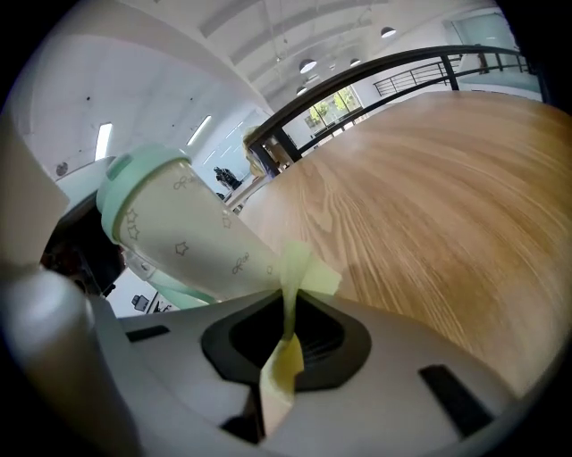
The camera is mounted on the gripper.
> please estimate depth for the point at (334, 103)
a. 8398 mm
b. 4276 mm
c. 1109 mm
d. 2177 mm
b
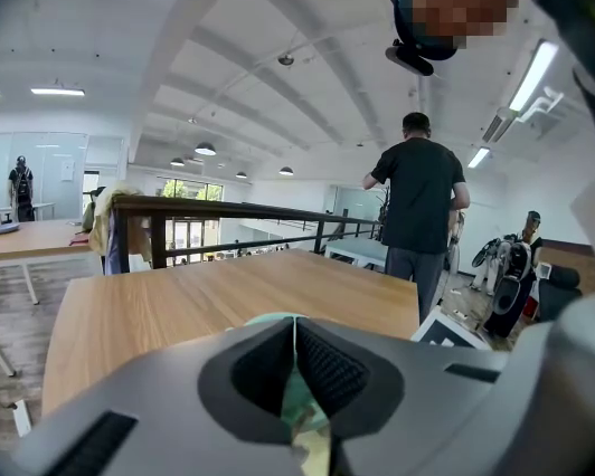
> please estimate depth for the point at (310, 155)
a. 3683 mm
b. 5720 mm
b
